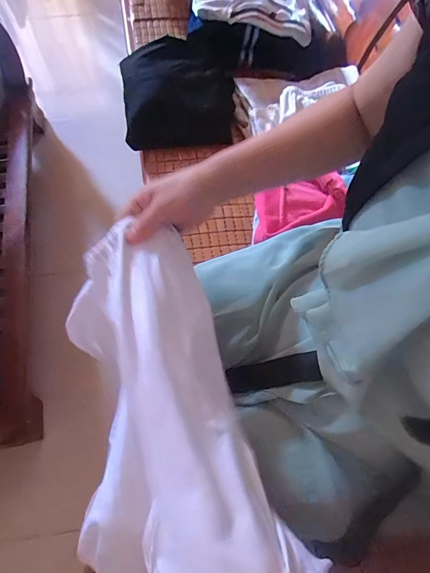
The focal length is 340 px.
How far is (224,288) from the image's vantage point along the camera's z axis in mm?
441

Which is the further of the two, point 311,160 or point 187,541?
point 311,160

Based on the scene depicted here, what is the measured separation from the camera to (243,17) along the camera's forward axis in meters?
0.727

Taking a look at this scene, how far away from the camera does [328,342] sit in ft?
0.815

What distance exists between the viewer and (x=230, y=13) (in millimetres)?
725

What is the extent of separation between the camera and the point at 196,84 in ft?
2.431

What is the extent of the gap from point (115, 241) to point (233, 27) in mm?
636

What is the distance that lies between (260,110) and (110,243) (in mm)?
507

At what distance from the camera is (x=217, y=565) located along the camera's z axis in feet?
0.808

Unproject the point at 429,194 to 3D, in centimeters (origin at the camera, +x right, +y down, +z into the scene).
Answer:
(11.1, -4.8, 18.3)

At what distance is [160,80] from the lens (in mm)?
693

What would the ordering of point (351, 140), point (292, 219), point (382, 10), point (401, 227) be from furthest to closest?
point (382, 10) > point (292, 219) > point (351, 140) > point (401, 227)

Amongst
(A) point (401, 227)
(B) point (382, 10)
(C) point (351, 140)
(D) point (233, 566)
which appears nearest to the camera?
(A) point (401, 227)

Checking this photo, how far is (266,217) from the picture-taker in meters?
0.586

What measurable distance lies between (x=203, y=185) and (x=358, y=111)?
0.180 m

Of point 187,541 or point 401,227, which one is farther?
point 187,541

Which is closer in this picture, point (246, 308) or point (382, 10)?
point (246, 308)

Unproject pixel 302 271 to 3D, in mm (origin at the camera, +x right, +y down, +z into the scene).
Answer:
(103, -18, 408)

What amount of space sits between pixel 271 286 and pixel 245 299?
0.036 metres

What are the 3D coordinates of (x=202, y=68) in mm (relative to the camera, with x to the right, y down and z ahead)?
(-28, -463, 724)

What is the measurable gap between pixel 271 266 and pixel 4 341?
2.054ft

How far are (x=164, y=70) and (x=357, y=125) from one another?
1.614 feet

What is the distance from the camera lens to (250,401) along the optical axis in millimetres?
427
